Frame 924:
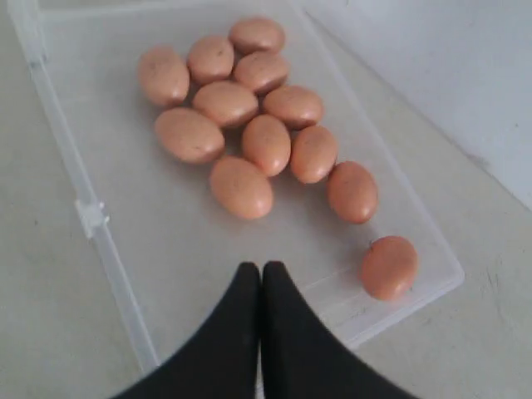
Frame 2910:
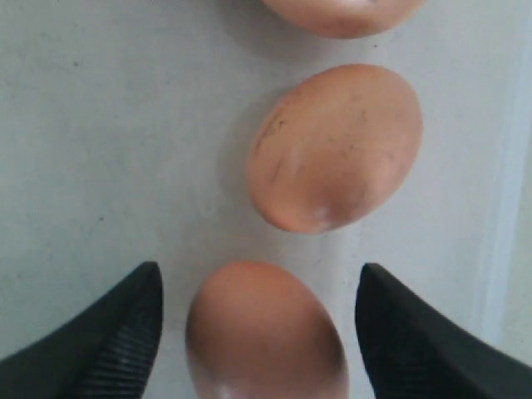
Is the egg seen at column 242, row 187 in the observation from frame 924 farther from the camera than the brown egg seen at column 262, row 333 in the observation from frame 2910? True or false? true
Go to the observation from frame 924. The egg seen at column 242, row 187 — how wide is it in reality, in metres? 0.056
